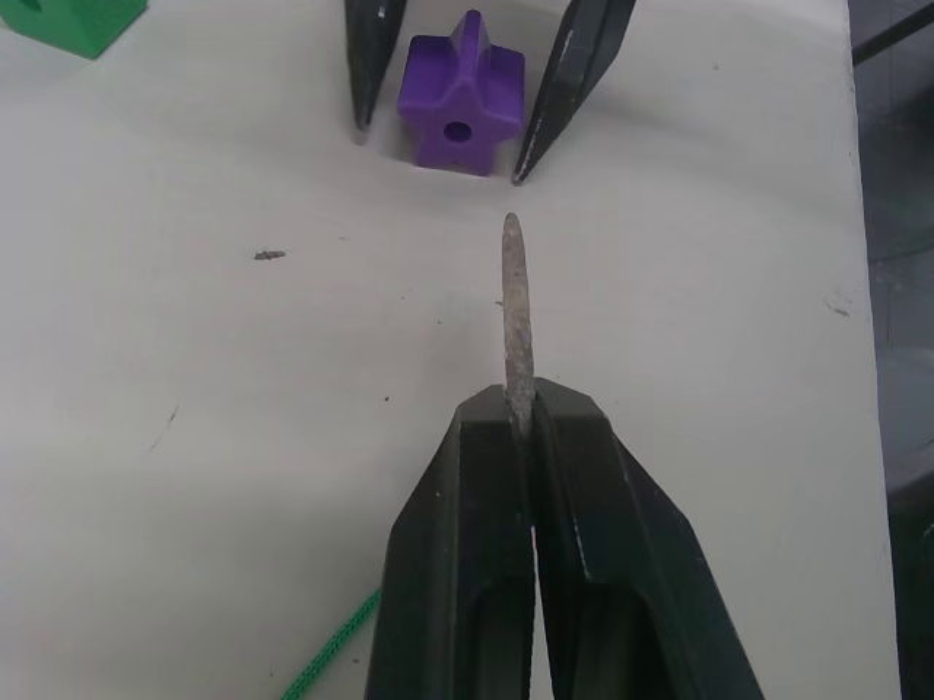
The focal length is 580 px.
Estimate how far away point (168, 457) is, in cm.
12.5
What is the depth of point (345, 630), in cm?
11.3
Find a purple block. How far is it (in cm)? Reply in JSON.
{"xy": [461, 95], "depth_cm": 14.3}
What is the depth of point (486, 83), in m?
0.150
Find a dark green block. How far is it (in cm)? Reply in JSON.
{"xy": [82, 28], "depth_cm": 15.7}
